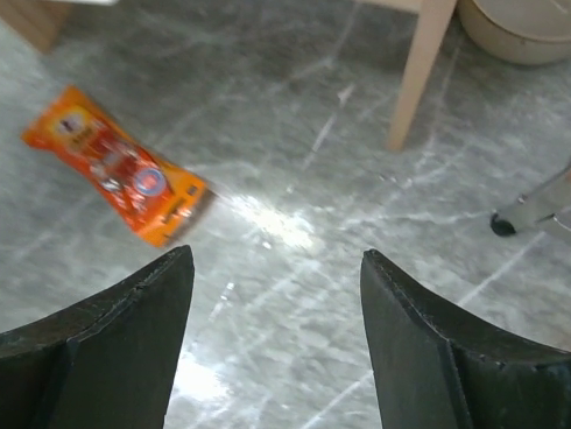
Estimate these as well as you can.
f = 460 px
Question: What distance separates the point at [515, 4] from the camera?
Answer: 43.1 cm

Question: The point at [515, 4] from the point at [500, 232], distance?
Answer: 22.6 cm

Question: The point at [252, 83] is how far from the camera?
Answer: 45.1 cm

Question: How much farther off is the point at [104, 61] than the point at [425, 412]?
Answer: 40.1 cm

Question: If I'm looking through this camera, how far away is the point at [233, 387]?
Answer: 39.4 cm

Question: Estimate the distance that separates the point at [252, 83] and the point at [425, 412].
Answer: 41.3 cm

Question: Say the depth of the point at [500, 232].
Answer: 39.1 cm

